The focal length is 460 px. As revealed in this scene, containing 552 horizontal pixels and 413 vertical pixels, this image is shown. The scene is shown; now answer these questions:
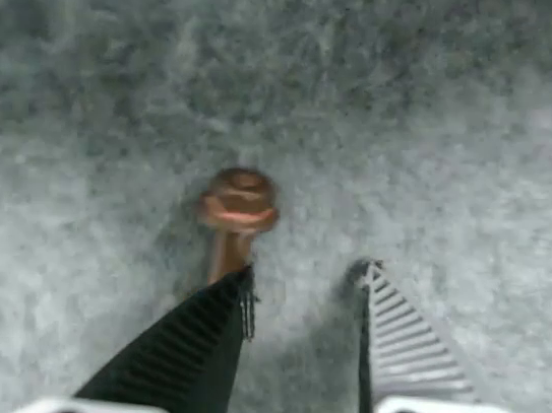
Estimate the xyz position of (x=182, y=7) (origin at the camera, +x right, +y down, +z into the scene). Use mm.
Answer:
(-21, -44, 102)

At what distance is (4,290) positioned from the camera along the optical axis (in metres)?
0.135

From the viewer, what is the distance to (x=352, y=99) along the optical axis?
107 millimetres

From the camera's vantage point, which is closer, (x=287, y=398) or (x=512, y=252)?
(x=512, y=252)

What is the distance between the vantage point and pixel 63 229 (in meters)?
0.125

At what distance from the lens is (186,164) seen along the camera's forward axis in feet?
0.380

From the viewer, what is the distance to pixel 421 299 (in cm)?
12.7

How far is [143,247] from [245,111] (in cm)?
4.7

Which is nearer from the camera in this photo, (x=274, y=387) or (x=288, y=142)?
(x=288, y=142)

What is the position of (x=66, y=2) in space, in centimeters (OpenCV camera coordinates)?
(-4.7, -4.6, 10.3)

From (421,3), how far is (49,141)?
0.094 metres

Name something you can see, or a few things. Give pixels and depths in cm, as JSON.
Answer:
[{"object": "bolt", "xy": [238, 207], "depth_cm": 11.2}]

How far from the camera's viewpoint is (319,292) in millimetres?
128

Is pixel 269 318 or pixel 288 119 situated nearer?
pixel 288 119

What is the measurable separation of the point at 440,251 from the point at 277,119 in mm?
55

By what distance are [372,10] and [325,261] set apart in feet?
0.206

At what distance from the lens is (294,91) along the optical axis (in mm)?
108

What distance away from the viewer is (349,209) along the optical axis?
118mm
